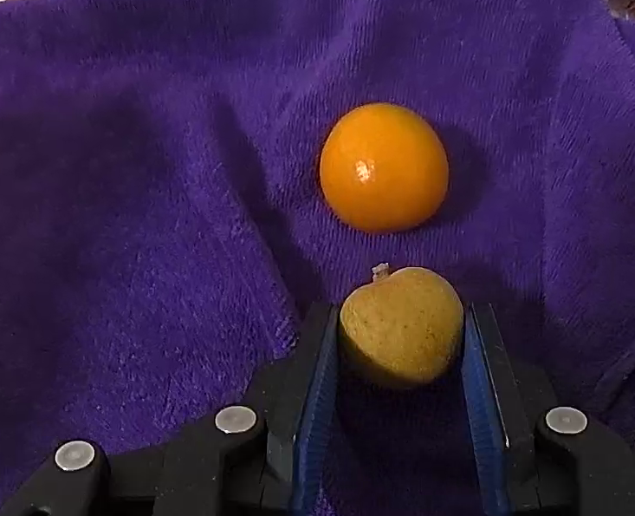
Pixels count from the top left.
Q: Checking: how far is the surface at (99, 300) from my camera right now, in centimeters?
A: Roughly 15.1 cm from the viewpoint.
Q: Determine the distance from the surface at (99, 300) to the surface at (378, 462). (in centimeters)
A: I'd say 9.1 cm.
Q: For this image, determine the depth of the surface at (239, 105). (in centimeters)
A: About 17.0 cm from the camera.
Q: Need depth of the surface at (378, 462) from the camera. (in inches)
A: Depth: 4.7 in.
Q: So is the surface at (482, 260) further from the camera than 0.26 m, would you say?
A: nope
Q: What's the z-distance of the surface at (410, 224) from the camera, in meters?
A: The surface at (410, 224) sits about 0.135 m away.
